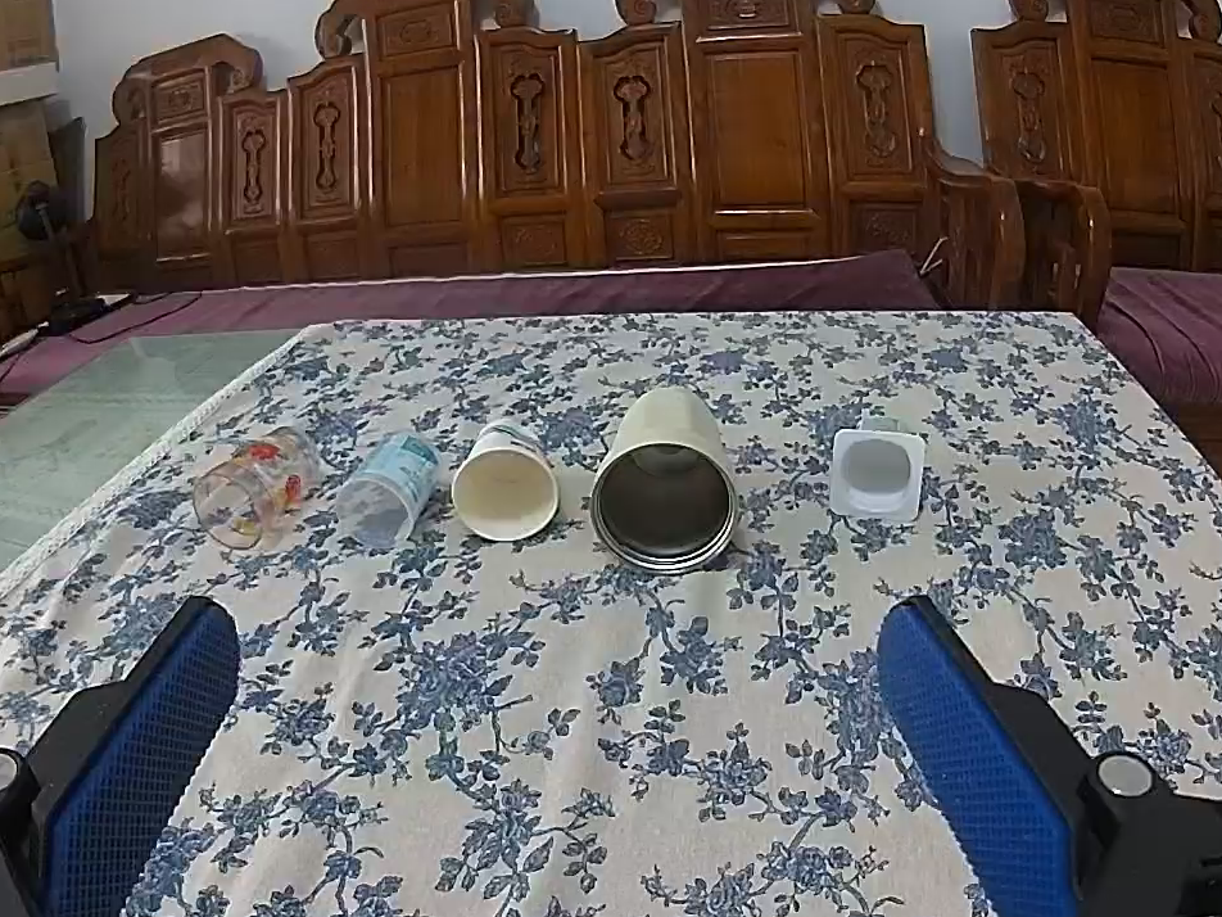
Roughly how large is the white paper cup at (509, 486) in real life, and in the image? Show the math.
True span ≈ 8.0 cm
Endpoints: (479, 536), (537, 440)
Span in the image = √((537 - 479)² + (536 - 440)²) = 112 px
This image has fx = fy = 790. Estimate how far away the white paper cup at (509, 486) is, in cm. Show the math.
Distance from the camera = focal length × true span / span in the image = 790 × 8.0 / 112 = 56.4 cm
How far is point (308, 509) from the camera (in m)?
0.61
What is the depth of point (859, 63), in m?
1.37
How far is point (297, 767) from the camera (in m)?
0.36
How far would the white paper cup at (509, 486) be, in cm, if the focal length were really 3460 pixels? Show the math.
Distance from the camera = focal length × true span / span in the image = 3460 × 8.0 / 112 = 247.1 cm
